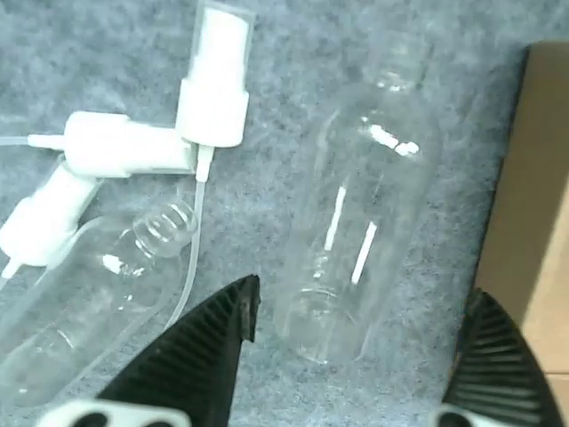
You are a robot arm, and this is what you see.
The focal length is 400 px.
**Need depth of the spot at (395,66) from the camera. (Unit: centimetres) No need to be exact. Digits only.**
14

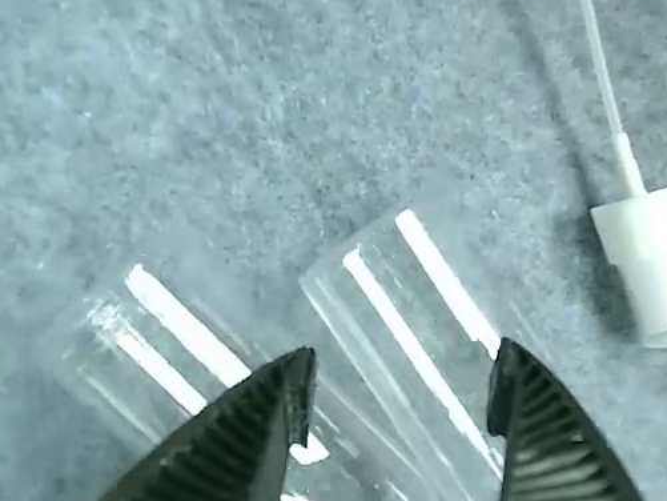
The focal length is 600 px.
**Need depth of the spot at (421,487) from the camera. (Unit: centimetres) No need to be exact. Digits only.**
16

